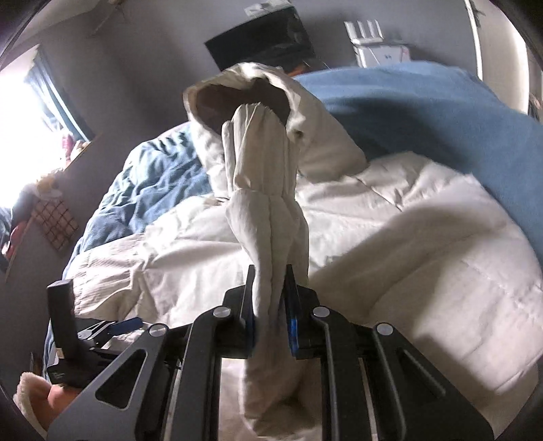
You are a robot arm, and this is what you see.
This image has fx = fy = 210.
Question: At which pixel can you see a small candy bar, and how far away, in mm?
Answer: I can't see the small candy bar here.

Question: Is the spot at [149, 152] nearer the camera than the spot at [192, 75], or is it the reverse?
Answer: the spot at [149, 152]

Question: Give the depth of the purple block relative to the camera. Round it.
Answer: I don't see any purple block in this image.

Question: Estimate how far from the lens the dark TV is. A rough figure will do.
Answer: 1043 mm

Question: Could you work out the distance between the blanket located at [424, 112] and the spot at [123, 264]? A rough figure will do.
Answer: 673 mm

